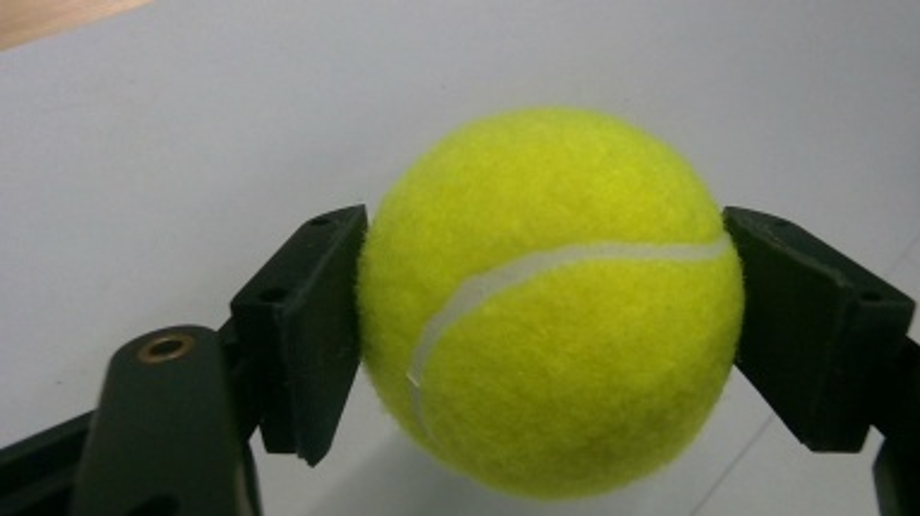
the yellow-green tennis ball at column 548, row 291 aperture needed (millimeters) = 67
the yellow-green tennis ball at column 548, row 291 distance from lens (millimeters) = 77
